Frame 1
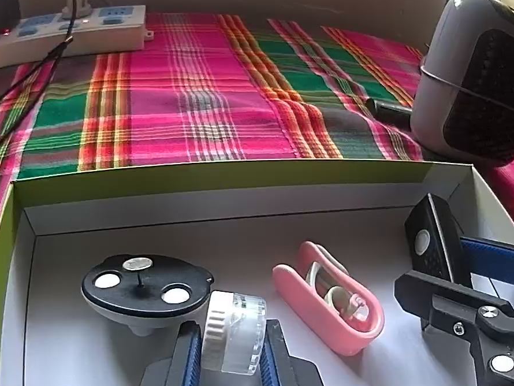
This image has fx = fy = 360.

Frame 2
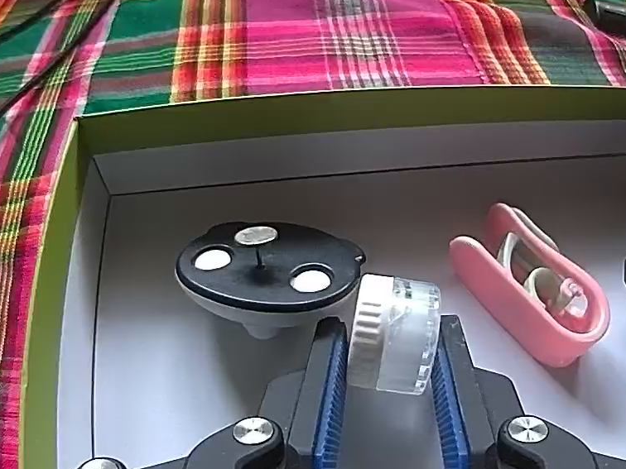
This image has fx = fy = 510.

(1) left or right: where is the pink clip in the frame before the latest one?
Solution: right
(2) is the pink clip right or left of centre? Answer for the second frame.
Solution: right
